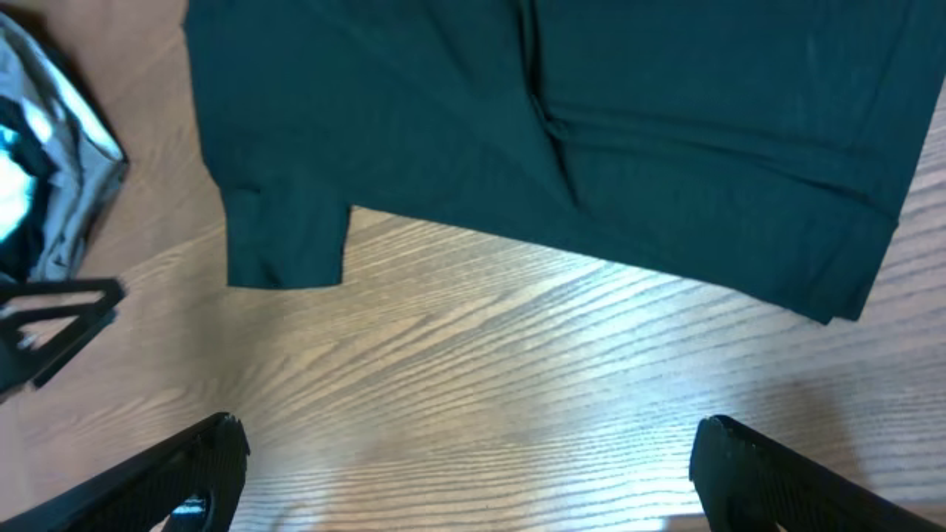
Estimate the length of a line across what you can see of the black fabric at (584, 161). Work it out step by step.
Physical size ~ 59.3 cm
Edge pixels: (204, 161), (917, 161)
Size in the image = 917 - 204 = 713 px
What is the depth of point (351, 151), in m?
0.435
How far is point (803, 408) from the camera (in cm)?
29.4
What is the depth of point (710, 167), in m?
0.307
